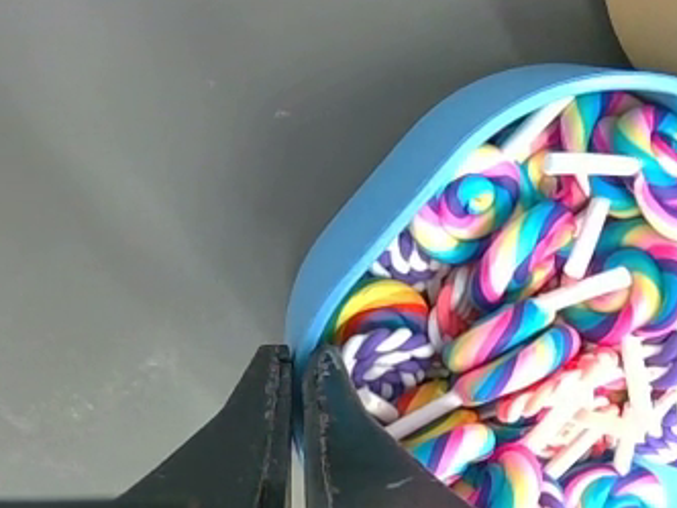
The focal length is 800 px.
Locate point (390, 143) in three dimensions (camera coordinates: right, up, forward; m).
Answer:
(0.011, 0.023, 0.171)

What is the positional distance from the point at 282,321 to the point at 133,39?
0.07 metres

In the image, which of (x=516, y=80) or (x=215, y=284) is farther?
(x=215, y=284)

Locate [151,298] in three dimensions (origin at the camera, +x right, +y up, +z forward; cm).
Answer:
(-4.2, -1.0, 17.5)

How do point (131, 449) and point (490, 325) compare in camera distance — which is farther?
point (131, 449)

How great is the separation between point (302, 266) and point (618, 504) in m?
0.08

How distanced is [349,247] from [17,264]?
3.02 inches

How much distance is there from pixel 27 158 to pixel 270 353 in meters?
0.07

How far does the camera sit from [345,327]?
6.08 inches

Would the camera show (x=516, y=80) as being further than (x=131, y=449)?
No

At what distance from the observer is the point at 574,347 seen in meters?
0.15

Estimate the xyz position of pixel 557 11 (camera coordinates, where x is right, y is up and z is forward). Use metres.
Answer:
(0.045, 0.050, 0.167)

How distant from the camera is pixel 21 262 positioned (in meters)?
0.17

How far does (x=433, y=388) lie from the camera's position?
15.8 cm

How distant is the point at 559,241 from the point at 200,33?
82 millimetres

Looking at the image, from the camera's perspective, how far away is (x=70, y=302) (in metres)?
0.17

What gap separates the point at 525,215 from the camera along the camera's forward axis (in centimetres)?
15.2

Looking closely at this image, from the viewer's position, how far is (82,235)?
169 mm

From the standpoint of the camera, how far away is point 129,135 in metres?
0.16

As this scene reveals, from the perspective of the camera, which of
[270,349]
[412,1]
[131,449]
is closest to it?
[270,349]

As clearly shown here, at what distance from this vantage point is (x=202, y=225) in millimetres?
171

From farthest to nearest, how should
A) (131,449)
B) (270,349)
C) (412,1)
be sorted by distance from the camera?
(131,449) > (412,1) > (270,349)

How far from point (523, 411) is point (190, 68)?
0.09m
